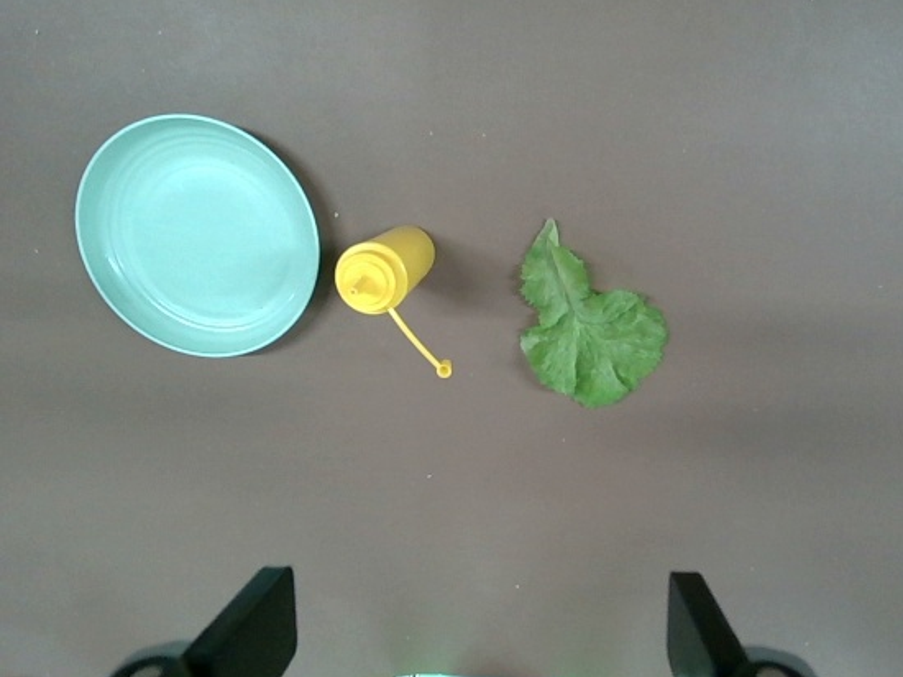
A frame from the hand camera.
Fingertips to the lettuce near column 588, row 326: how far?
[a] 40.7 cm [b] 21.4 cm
a
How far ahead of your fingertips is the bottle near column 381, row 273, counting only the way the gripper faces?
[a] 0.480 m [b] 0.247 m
b
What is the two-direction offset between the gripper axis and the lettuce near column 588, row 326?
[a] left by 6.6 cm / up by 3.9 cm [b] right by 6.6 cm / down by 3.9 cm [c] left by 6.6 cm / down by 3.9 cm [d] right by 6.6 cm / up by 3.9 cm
d
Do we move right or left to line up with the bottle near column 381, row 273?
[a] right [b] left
b
